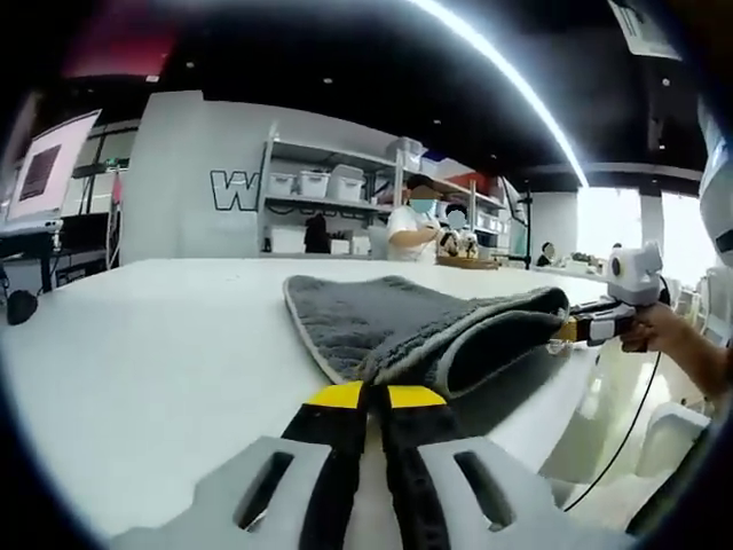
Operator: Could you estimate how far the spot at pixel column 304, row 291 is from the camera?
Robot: roughly 13.3 in
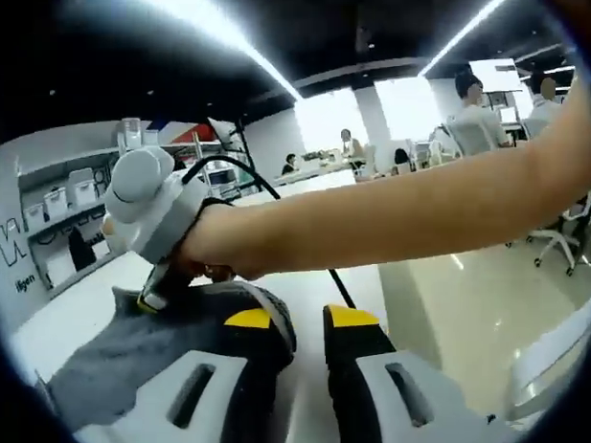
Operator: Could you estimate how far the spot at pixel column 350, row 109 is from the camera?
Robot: roughly 158.1 in
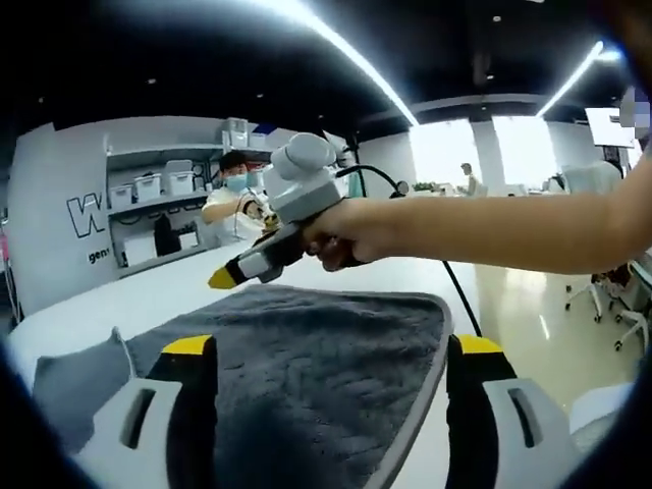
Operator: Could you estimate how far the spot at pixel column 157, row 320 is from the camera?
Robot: roughly 10.1 in
